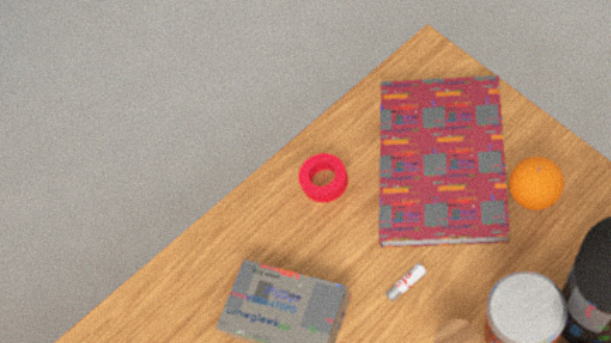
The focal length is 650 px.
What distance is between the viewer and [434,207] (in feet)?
2.37

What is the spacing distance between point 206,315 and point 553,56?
1.16 meters

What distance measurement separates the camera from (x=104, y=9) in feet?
6.33

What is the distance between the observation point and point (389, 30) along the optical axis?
1689mm

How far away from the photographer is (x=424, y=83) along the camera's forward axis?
0.80m

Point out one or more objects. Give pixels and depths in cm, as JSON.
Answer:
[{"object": "battery", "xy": [406, 283], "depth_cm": 69.6}]

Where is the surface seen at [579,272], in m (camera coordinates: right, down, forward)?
(0.226, 0.082, 0.502)

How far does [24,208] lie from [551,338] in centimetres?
142.8

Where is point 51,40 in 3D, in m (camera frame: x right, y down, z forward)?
(-0.653, -0.342, 1.915)

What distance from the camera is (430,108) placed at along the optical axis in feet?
2.57

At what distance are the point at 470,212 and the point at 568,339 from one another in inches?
6.85

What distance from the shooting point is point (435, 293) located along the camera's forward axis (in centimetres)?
69.6

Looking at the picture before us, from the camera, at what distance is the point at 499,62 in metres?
1.57

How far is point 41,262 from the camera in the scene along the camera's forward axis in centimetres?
159.9
